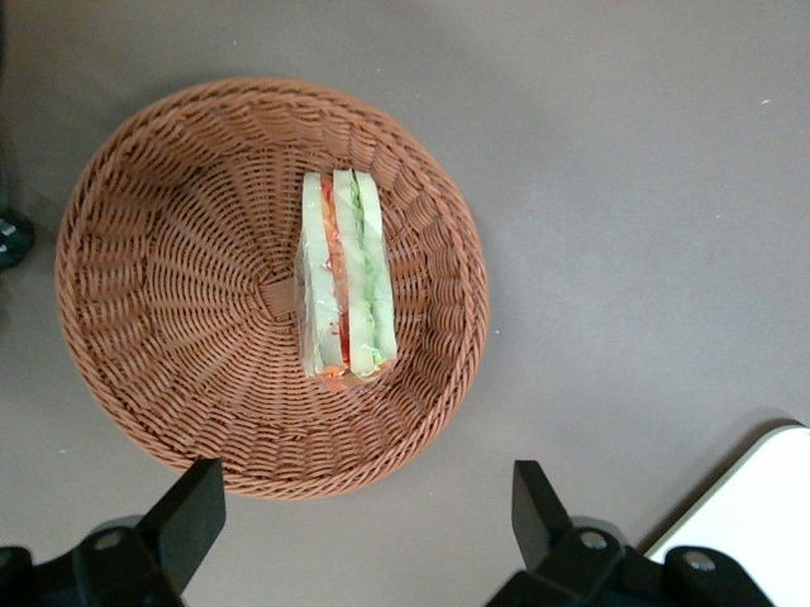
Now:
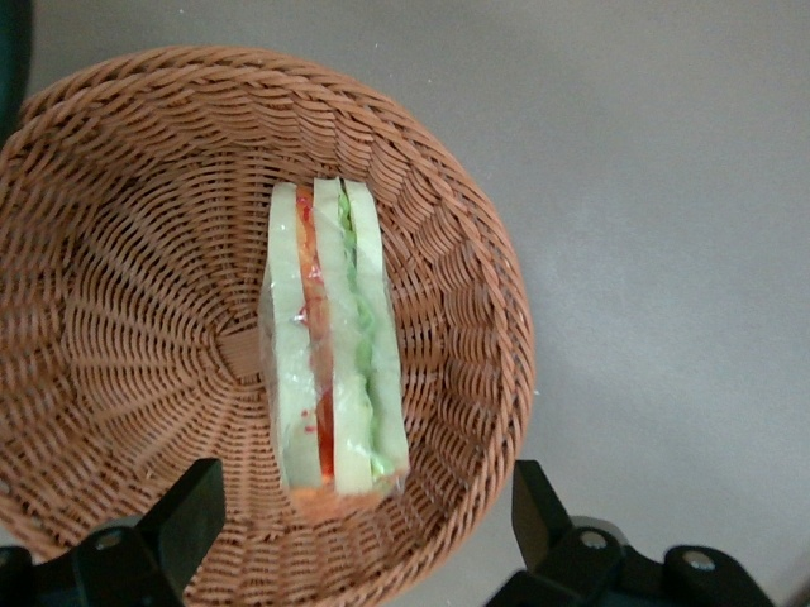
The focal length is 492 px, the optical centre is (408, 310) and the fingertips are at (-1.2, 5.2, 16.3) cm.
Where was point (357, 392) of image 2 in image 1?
[364, 313]
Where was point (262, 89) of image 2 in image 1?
[299, 107]
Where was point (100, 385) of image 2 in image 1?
[172, 321]
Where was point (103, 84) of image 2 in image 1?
[188, 104]
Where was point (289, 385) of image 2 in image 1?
[320, 306]
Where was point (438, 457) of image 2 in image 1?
[422, 376]
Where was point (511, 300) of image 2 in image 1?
[473, 258]
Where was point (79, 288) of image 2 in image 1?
[158, 249]
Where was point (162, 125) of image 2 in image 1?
[224, 131]
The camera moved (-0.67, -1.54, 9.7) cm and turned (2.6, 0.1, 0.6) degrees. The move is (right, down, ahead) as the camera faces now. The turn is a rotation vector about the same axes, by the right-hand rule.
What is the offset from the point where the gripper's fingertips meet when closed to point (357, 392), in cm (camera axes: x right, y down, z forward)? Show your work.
Match in image 1: (364, 313)
Lens distortion: small
Corrected for the turn = (364, 313) rotated by (-2.6, -0.1, -0.6) degrees = (363, 336)
Shift in y = 336 − 392 = -56 px
Pixels from centre = 336 − 310 = 26 px
Depth = (focal length × move down − pixels from centre × move ahead) ÷ shift = (492 × (-1.54) − 26 × 9.7) ÷ (-56) = (-757.68 − 252.2) ÷ (-56) = -1009.88 ÷ (-56) = 18.0 cm
Right of the camera = (x − centre x) × depth ÷ focal length = (357 − 408) × 18.0 ÷ 492 = -1.9 cm
Down from the camera = (y − centre y) × depth ÷ focal length = (392 − 310) × 18.0 ÷ 492 = 3.0 cm
Offset = (right, down, depth) − fingertips = (-1.9, 3.0, 18.0) − (-1.2, 5.2, 16.3) = (-0.7, -2.2, 1.7) cm
Between the fingers? no
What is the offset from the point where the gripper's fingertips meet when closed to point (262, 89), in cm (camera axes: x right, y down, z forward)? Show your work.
Match in image 1: (299, 107)
Lens distortion: small
Corrected for the turn = (299, 107) rotated by (-2.6, -0.1, -0.6) degrees = (298, 134)
Shift in y = 134 − 89 = 45 px
Pixels from centre = 134 − 310 = -176 px
Depth = (focal length × move down − pixels from centre × move ahead) ÷ shift = (492 × (-1.54) − (-176) × 9.7) ÷ 45 = (-757.68 − (-1707.2)) ÷ 45 = 949.52 ÷ 45 = 21.1 cm
Right of the camera = (x − centre x) × depth ÷ focal length = (262 − 408) × 21.1 ÷ 492 = -6.3 cm
Down from the camera = (y − centre y) × depth ÷ focal length = (89 − 310) × 21.1 ÷ 492 = -9.5 cm
Offset = (right, down, depth) − fingertips = (-6.3, -9.5, 21.1) − (-1.2, 5.2, 16.3) = (-5.1, -14.7, 4.8) cm
Between the fingers? no
